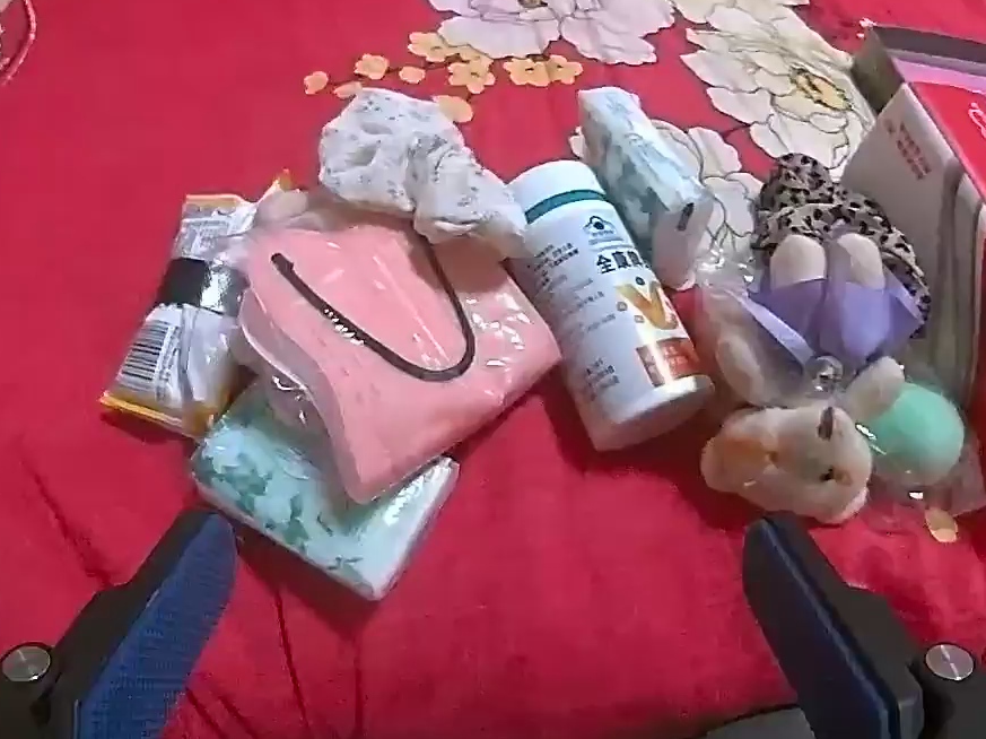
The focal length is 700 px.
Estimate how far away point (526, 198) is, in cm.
27.0
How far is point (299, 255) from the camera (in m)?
0.215
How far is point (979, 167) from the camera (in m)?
0.242
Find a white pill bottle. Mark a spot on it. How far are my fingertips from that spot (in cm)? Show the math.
Where the fingertips would meet: pixel (494, 506), depth ≈ 13.1 cm
White pill bottle: pixel (635, 374), depth ≈ 23.3 cm
Ahead = object depth - fingertip depth = 23.3 - 13.1 = 10.2 cm
Right of the fingertips ≈ 4.8 cm
Down from the fingertips ≈ -1.8 cm
Distance = √(ahead² + right² + down²) = √(10.2² + 4.8² + (-1.8)²) = 11.4 cm
